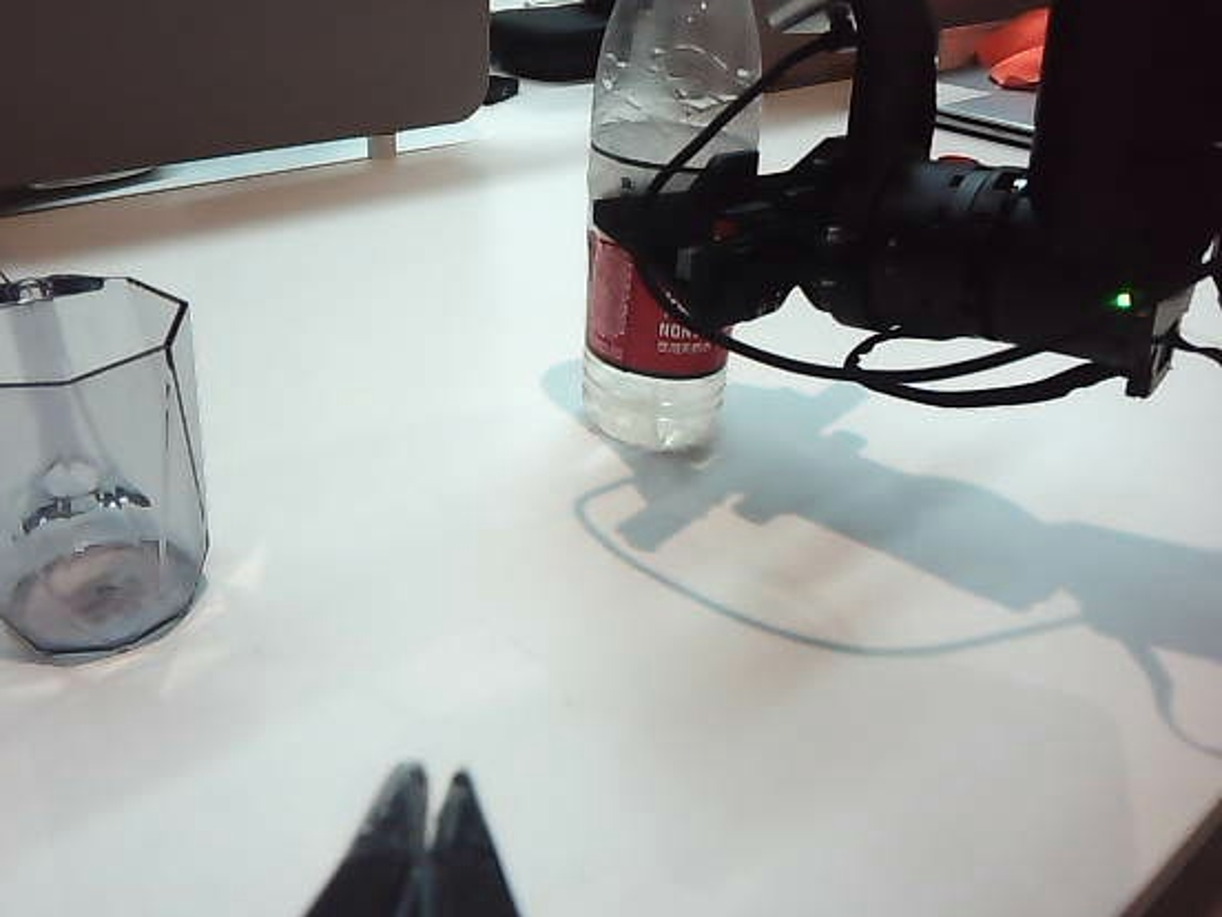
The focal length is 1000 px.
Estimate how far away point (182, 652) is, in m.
0.33
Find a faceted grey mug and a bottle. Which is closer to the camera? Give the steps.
Faceted grey mug: at (49, 388), depth ≈ 27.1 cm
Bottle: at (678, 56), depth ≈ 36.0 cm
Comparison: 27.1 < 36.0
Answer: faceted grey mug
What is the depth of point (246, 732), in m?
0.30
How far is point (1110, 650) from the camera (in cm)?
33.9
